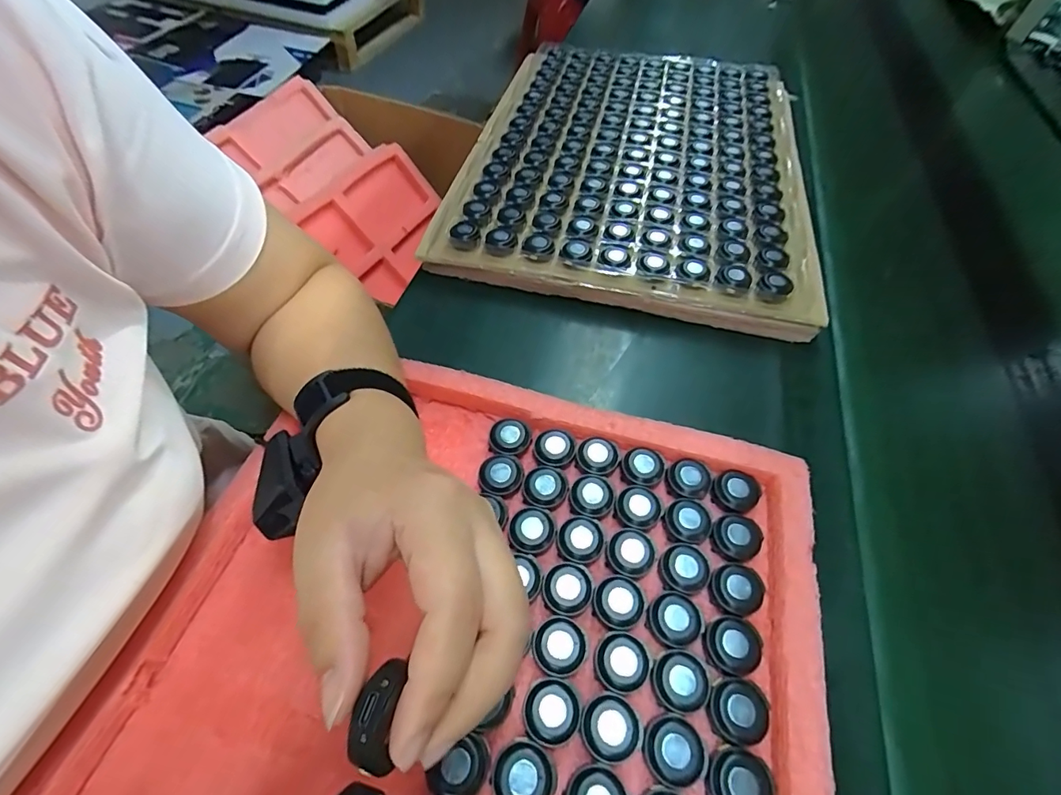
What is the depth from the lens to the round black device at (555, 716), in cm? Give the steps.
Edges: (552, 679), (552, 746)
Physical size parallel to the image plane ≈ 3.5 cm
Size in the image = 746 - 679 = 67 px
Focal length ≈ 470 px
Distance from the camera = focal length * physical size / size in the image = 470 * 3.5 / 67 = 24.6 cm
